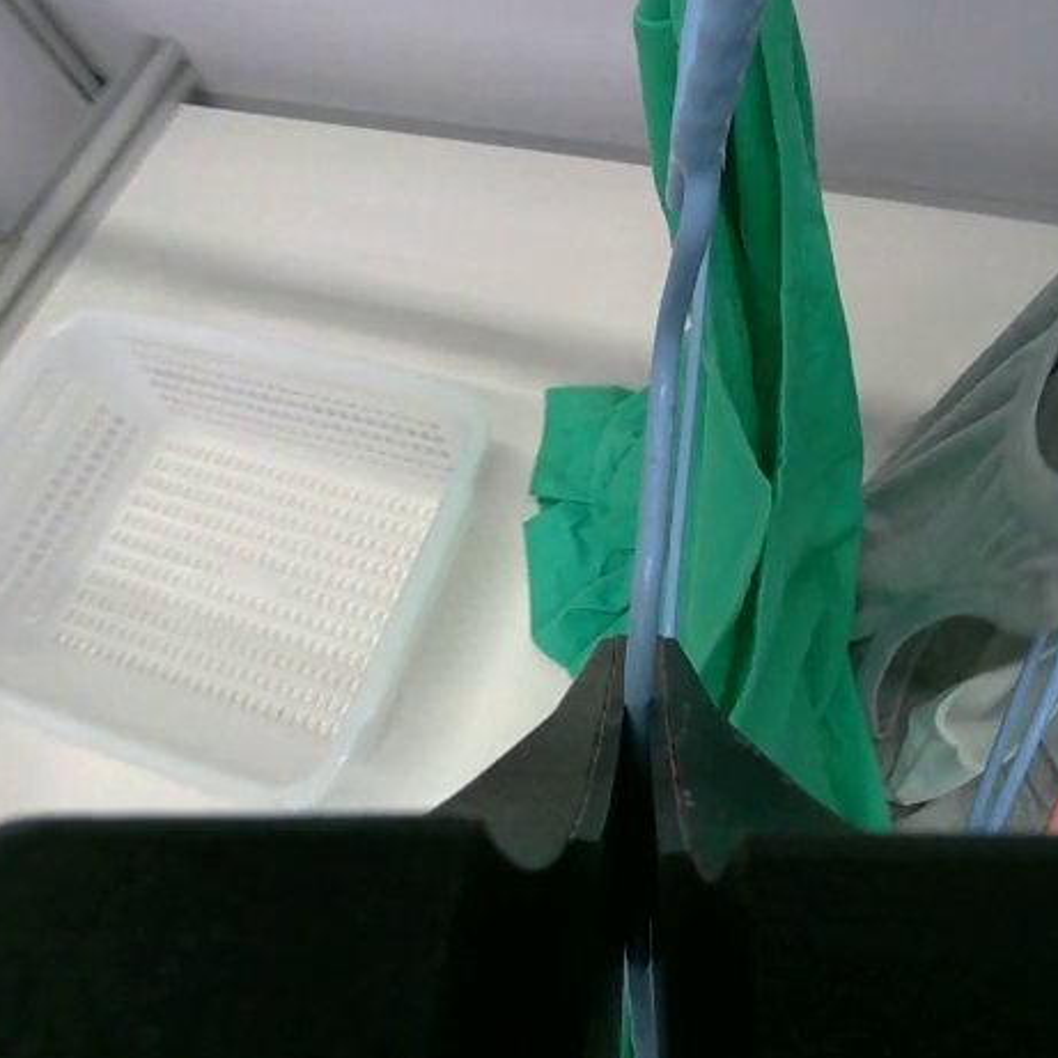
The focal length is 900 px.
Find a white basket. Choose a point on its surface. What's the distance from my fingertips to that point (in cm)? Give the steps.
Where the fingertips would meet: pixel (636, 659), depth ≈ 14.9 cm
White basket: pixel (187, 531), depth ≈ 64.6 cm
Forward = object depth - fingertip depth = 64.6 - 14.9 = 49.7 cm
Right of the fingertips ≈ -33.1 cm
Down from the fingertips ≈ -3.4 cm
Distance = sqrt(forward^2 + right^2 + down^2) = sqrt(49.7^2 + (-33.1)^2 + (-3.4)^2) = 59.8 cm
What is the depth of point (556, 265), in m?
0.71
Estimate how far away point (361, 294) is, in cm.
72.1
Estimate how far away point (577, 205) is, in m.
0.73
